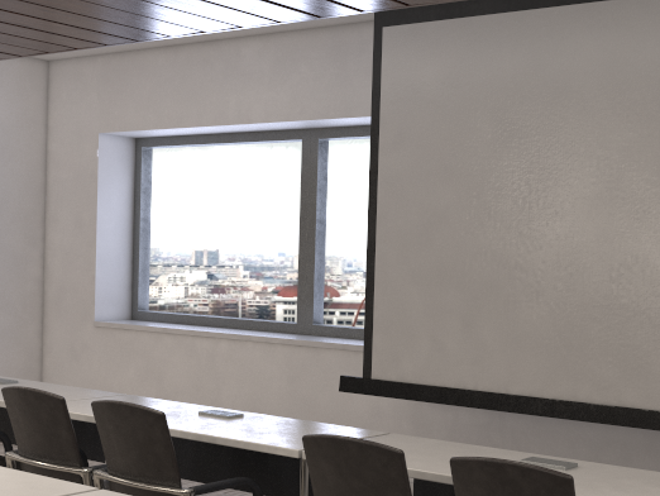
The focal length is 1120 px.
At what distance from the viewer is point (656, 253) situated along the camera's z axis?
520cm

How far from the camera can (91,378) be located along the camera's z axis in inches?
335

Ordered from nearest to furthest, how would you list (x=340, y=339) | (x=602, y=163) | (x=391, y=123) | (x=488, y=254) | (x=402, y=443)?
(x=402, y=443), (x=602, y=163), (x=488, y=254), (x=391, y=123), (x=340, y=339)

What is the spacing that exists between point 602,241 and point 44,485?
3.10 m

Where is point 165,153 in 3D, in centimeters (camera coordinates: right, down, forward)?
(-127, -72, 867)

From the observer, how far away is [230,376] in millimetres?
7647

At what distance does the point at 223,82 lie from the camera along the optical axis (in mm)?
7747

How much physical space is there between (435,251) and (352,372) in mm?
1403

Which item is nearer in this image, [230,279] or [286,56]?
[286,56]

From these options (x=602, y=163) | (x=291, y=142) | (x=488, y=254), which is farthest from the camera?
(x=291, y=142)

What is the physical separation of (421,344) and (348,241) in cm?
176

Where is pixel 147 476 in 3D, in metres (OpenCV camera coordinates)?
(-0.65, 0.82, 3.98)

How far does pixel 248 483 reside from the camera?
4.11m

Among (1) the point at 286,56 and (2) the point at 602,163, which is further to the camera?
(1) the point at 286,56

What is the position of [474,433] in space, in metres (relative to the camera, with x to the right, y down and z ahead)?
(0.84, 1.08, 6.48)

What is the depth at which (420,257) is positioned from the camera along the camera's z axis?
5984mm

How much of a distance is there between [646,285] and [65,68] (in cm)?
523

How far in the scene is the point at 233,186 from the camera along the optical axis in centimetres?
824

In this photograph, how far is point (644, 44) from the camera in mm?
5267

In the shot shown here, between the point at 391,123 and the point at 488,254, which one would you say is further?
the point at 391,123

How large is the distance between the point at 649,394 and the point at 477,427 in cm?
147

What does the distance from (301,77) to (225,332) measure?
5.97ft

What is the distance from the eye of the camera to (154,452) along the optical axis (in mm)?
3926
